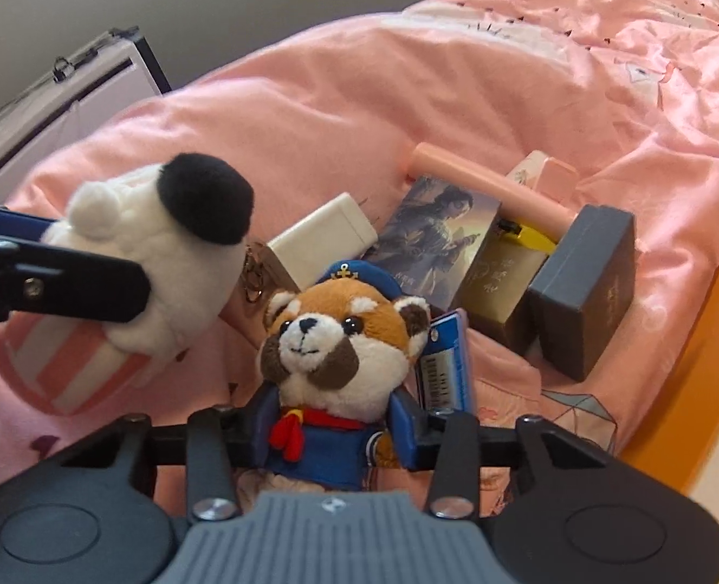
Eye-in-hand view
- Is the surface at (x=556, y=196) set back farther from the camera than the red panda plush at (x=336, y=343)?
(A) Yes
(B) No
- A
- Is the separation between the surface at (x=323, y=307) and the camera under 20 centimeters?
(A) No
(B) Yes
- B
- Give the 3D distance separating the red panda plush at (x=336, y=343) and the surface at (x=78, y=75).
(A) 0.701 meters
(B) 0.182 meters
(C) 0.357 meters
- A
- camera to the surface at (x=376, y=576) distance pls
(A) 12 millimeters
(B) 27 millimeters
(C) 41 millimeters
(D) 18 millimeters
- C
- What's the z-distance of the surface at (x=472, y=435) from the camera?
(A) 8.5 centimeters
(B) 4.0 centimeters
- A
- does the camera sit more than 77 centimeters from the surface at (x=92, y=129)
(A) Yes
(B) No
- B
